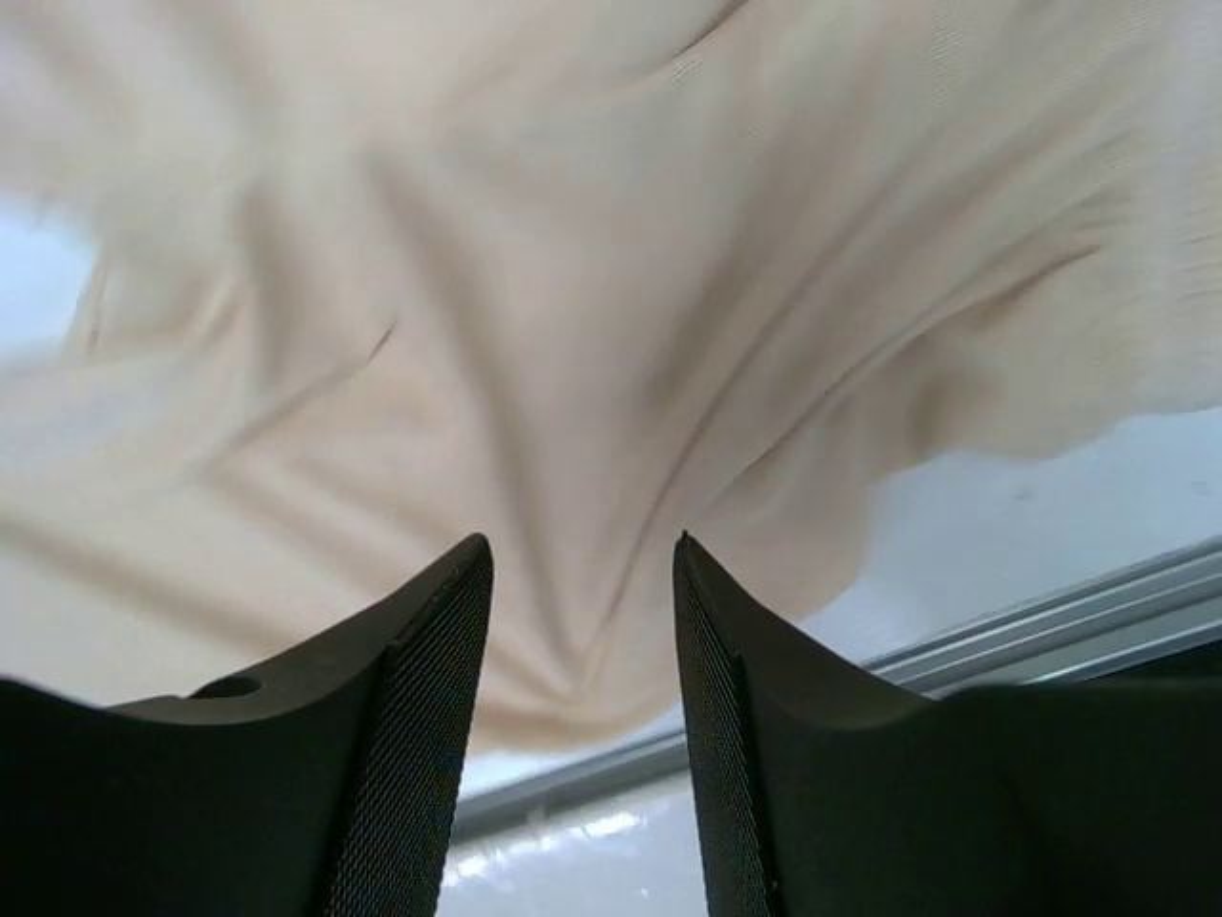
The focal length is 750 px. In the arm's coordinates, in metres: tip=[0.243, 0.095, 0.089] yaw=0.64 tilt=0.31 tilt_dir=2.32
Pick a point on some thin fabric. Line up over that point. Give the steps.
Thin fabric: at (566, 277)
Spot straight below the gripper: (601, 378)
Gap right in the picture: about -0.009 m
Gap up in the picture: about 0.029 m
Picture right, in the arm's axes = (cos(yaw), sin(yaw)) = (cos(0.64), sin(0.64)) = (0.802, 0.597)
Picture up, in the arm's axes = (-sin(yaw), cos(yaw)) = (-0.597, 0.802)
Move = gap right * picture right + gap up * picture up = -0.009 * (0.802, 0.597) + 0.029 * (-0.597, 0.802) = (-0.025, 0.018) m
Goal = tip + move = (0.243, 0.095) + (-0.025, 0.018) = (0.218, 0.113) m
Length of the move = sqrt((-0.025)^2 + 0.018^2) = 0.031 m
Lined up before moving (within 0.02 m)? 0.031 >= 0.02, so no
